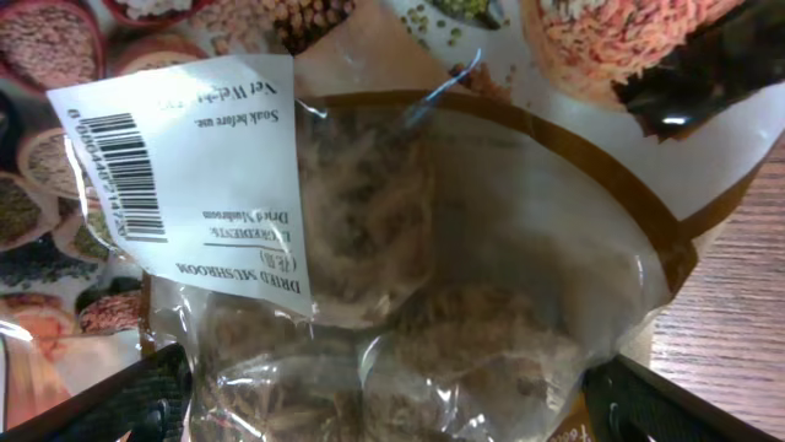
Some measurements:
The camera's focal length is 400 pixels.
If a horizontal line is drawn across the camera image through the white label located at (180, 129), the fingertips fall below it.
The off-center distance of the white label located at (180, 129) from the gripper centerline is 0.036 meters left.
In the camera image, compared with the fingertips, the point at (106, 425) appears lower.
